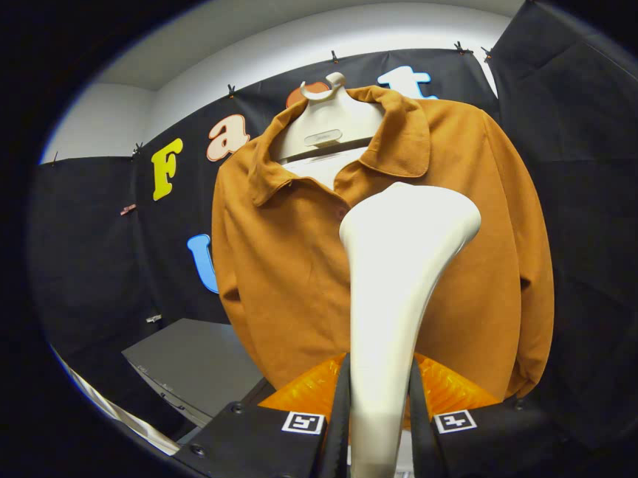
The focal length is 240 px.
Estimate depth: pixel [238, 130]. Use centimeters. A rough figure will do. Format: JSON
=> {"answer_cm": 91}
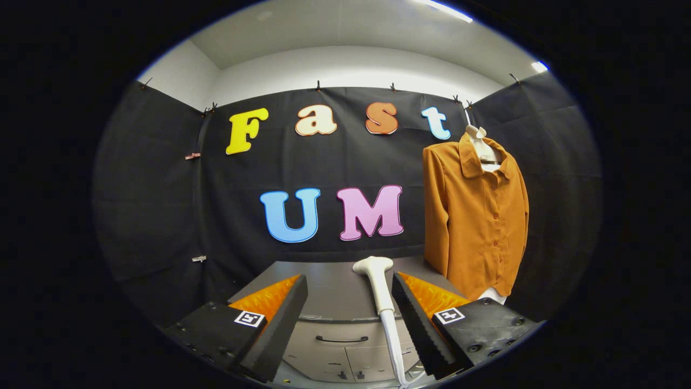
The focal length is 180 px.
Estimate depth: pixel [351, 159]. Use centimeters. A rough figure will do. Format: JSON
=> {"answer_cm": 91}
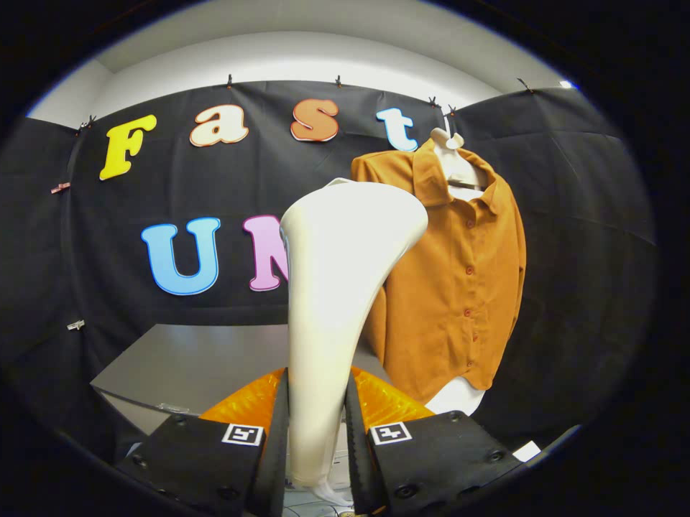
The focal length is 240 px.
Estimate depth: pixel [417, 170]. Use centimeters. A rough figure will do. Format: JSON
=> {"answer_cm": 38}
